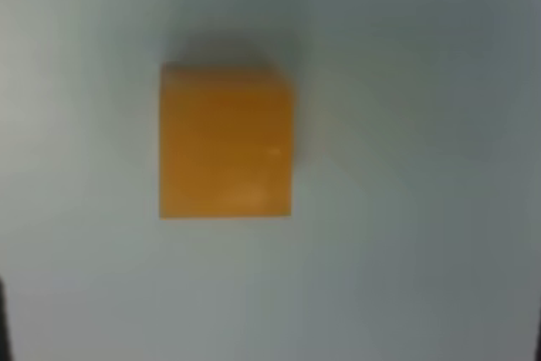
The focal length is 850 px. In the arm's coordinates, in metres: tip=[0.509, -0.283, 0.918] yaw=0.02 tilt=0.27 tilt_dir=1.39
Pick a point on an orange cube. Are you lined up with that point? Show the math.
Orange cube: pixel (223, 142)
Spot straight below the gripper: (222, 138)
Offset right in the picture ≈ 0.001 m
Offset up in the picture ≈ -0.001 m
Picture right, in the arm's axes = (cos(yaw), sin(yaw)) = (cos(0.02), sin(0.02)) = (1.000, 0.020)
Picture up, in the arm's axes = (-sin(yaw), cos(yaw)) = (-0.020, 1.000)
Move = offset right × picture right + offset up × picture up = 0.001 × (1.000, 0.020) + (-0.001) × (-0.020, 1.000) = (0.001, -0.001) m
New position = tip + move = (0.509, -0.283) + (0.001, -0.001) = (0.510, -0.284) m
Distance to move = √(0.001² + (-0.001)²) = 0.001 m
Lined up (within 0.02 m)? 0.001 < 0.02, so yes
